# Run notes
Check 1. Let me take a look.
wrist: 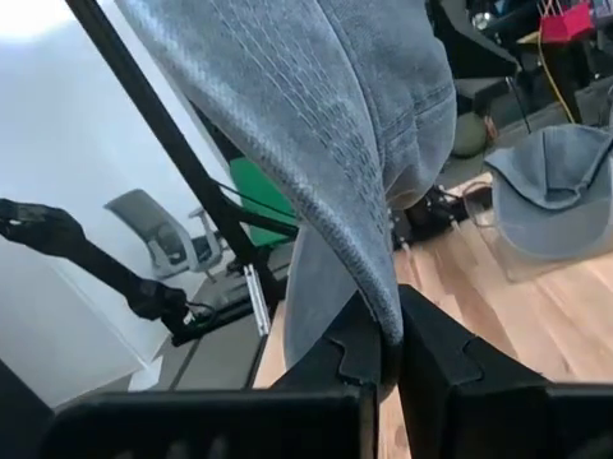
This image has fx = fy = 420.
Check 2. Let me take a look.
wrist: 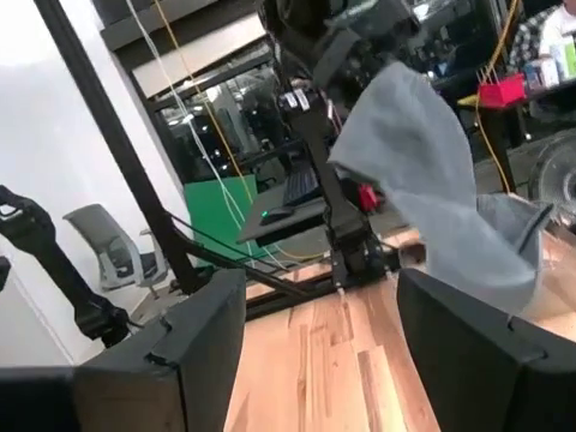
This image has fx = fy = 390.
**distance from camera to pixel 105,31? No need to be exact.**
142 inches.

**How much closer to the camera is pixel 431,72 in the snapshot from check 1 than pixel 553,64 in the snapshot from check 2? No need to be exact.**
83 inches.

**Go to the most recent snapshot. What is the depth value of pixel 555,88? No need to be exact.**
87 inches.

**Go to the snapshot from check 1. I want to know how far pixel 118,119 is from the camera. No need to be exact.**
129 inches.

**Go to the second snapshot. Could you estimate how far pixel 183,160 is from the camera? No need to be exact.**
159 inches.

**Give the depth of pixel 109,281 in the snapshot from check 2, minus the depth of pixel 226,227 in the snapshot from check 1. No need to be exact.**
88 inches.

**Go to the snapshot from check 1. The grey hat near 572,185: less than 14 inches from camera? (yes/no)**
No.

